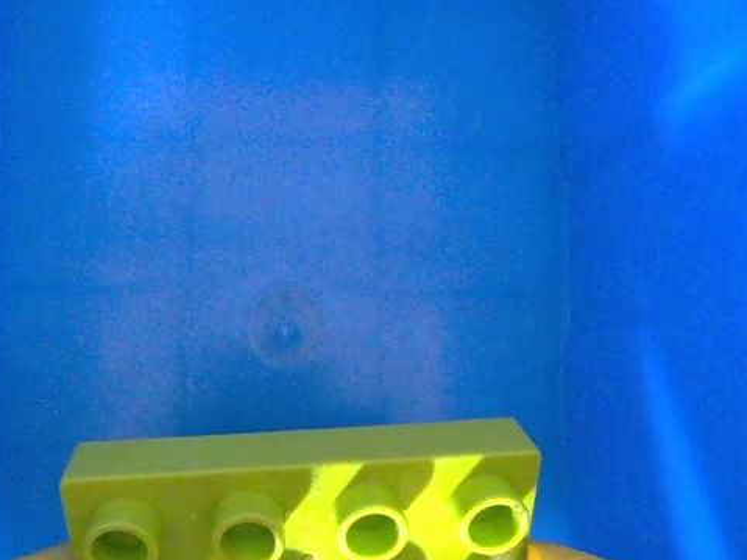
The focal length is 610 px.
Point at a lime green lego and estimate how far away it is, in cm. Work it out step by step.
Location: (245, 546)
Opposite edges: (77, 559), (527, 533)
Span in pixels = √((527 - 77)² + (559 - 533)²) = 451 px
Real span ≈ 6.0 cm
Depth = focal length × real span / span in pixels = 610 × 6.0 / 451 = 8.1 cm
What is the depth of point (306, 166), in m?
0.14
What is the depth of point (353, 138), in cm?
13.7
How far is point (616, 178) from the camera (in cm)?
12.5
